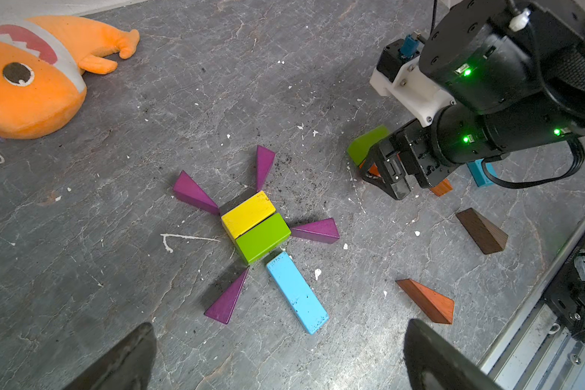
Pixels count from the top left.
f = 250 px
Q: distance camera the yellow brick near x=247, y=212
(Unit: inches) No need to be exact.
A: Roughly 12in from the viewpoint.
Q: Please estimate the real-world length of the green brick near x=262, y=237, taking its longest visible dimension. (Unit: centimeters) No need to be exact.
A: Looks like 6cm.
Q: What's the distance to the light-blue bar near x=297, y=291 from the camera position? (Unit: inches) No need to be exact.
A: Looks like 11in.
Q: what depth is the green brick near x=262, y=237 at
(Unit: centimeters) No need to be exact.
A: About 29cm.
